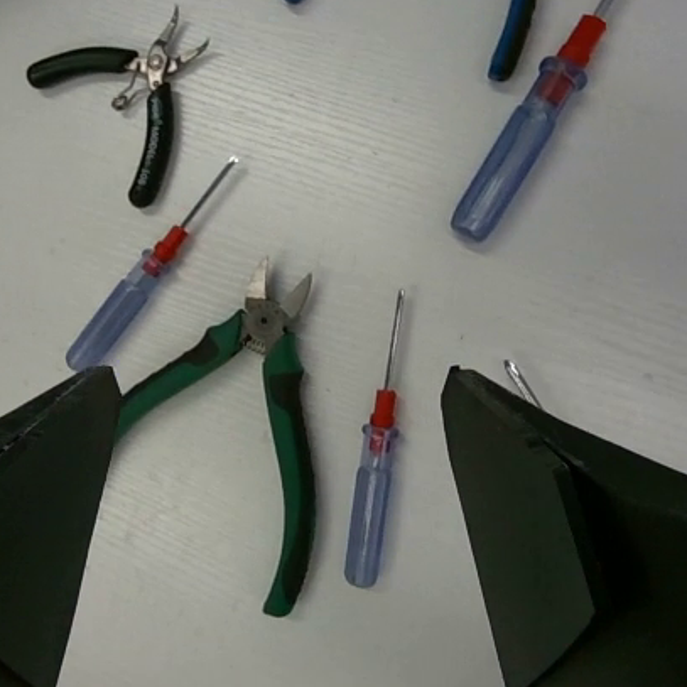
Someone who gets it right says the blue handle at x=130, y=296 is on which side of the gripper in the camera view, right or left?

left

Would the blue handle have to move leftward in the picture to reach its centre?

no

